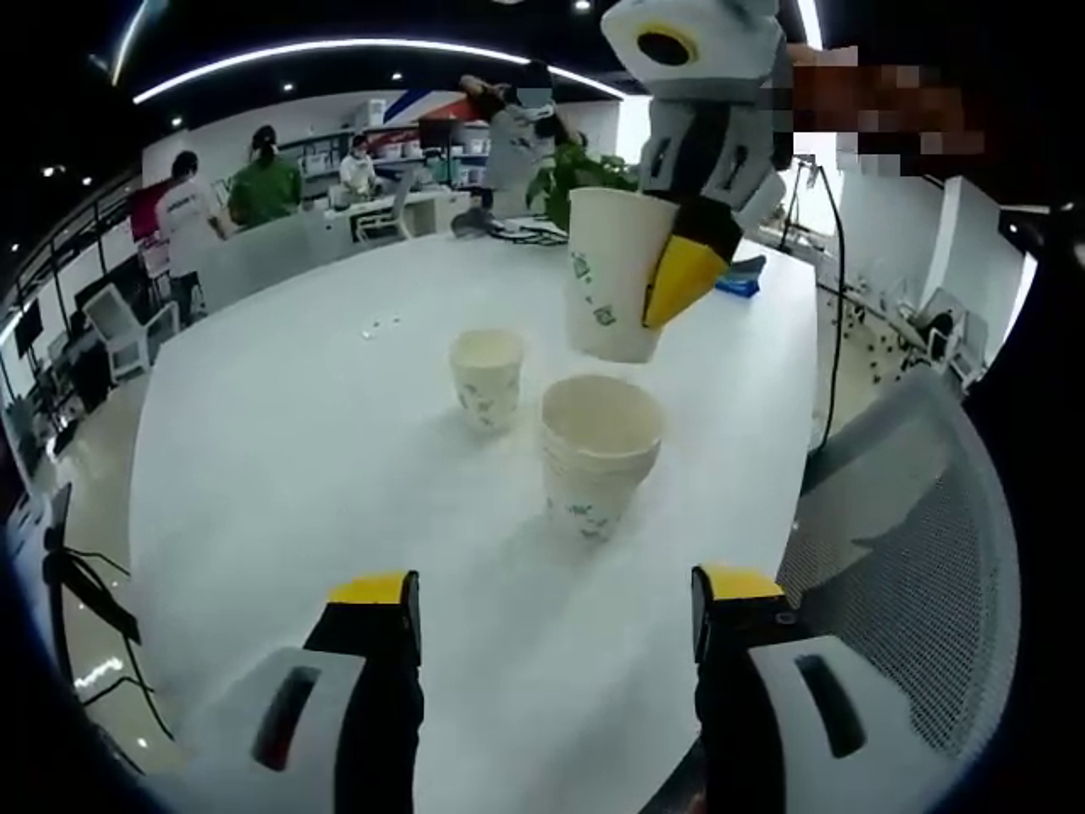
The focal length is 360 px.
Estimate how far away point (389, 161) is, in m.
3.01
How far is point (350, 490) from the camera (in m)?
0.27
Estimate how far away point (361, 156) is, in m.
2.39
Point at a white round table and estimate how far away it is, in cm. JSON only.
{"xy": [306, 458], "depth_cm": 29.5}
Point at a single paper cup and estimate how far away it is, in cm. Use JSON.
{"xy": [487, 375], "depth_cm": 30.1}
